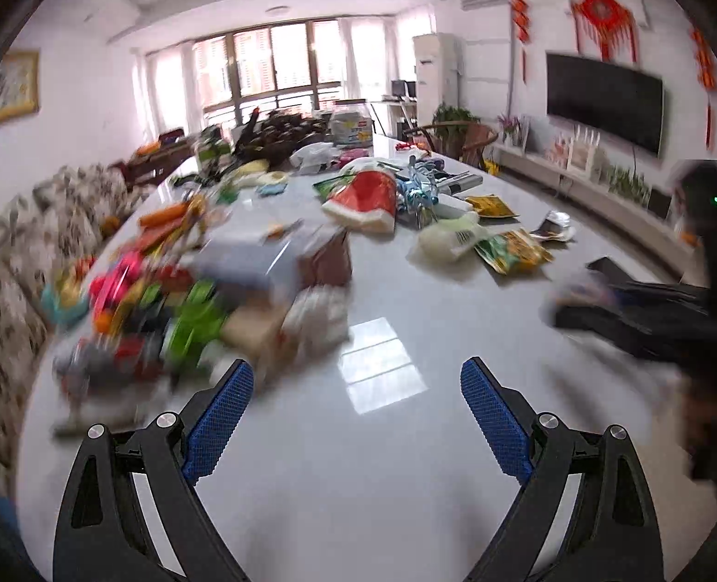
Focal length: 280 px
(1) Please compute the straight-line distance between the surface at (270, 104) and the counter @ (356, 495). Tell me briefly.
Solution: roughly 4.89 meters
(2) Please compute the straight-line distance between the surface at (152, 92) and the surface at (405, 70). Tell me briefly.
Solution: roughly 3.90 meters
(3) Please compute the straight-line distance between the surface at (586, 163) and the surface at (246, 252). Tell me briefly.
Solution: roughly 2.60 meters
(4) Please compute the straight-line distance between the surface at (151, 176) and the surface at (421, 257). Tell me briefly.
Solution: roughly 3.15 meters
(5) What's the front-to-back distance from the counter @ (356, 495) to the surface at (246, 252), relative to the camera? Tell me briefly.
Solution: By about 0.08 meters.
